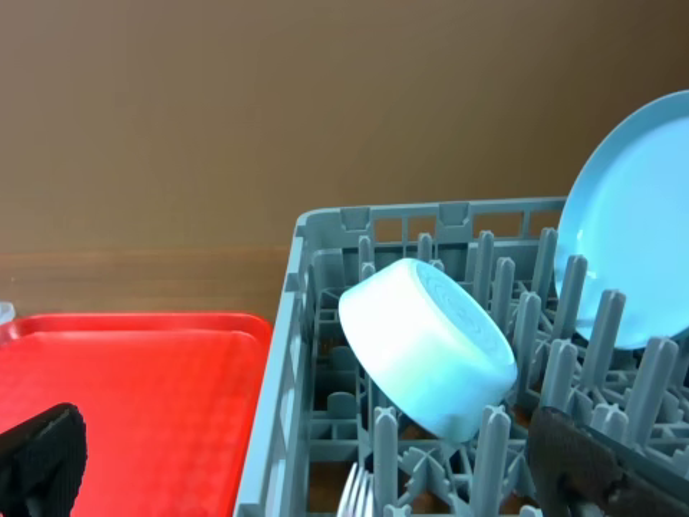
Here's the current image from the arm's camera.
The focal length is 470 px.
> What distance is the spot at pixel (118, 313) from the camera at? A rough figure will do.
47 cm.
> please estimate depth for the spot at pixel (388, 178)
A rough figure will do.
59 cm.
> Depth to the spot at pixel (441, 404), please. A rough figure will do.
26 cm.
